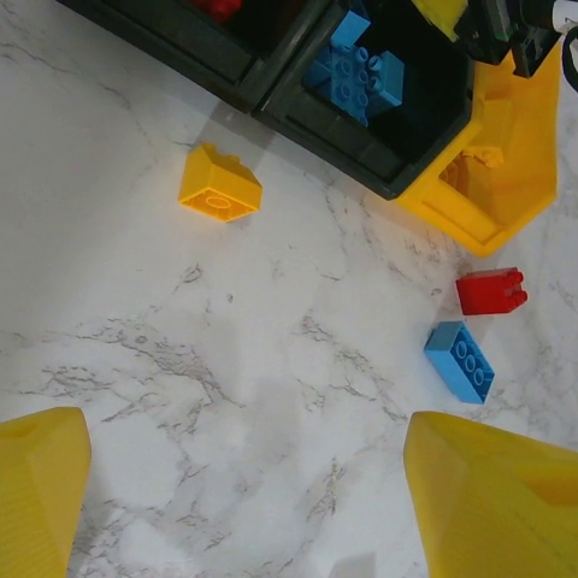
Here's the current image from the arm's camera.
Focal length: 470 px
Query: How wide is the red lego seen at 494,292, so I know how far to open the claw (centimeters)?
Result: Probably around 3.4 centimeters.
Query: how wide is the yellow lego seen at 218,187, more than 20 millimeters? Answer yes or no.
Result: Yes.
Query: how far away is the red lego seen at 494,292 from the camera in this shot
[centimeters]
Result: Close to 37.7 centimeters.
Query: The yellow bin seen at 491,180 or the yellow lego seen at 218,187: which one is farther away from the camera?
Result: It would be the yellow bin.
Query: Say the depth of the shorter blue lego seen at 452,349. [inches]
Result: 13.9 inches or so.
